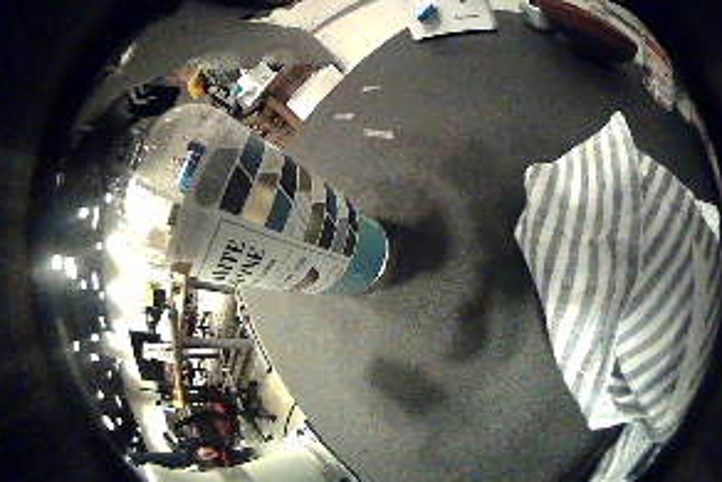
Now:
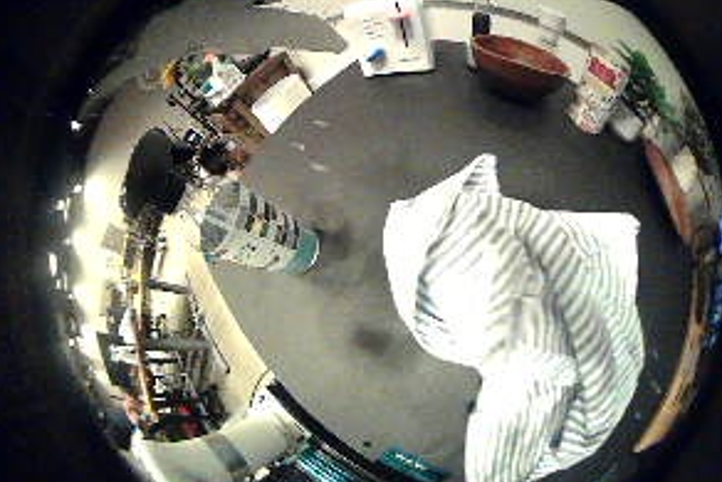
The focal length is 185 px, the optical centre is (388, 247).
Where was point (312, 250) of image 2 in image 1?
[379, 255]
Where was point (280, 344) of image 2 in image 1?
[326, 395]
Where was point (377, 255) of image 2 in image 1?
[502, 262]
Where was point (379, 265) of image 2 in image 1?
[508, 281]
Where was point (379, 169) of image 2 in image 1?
[475, 124]
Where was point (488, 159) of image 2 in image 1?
[617, 120]
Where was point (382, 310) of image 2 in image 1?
[512, 362]
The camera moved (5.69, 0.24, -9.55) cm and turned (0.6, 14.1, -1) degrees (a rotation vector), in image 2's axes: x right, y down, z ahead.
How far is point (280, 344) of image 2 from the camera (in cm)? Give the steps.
Same point in image 1: (326, 395)
Lens distortion: too large to triangulate
Estimated depth ≈ 21.1 cm
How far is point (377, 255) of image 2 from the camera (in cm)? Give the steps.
Same point in image 1: (502, 262)
Lens distortion: too large to triangulate
Estimated depth ≈ 21.5 cm
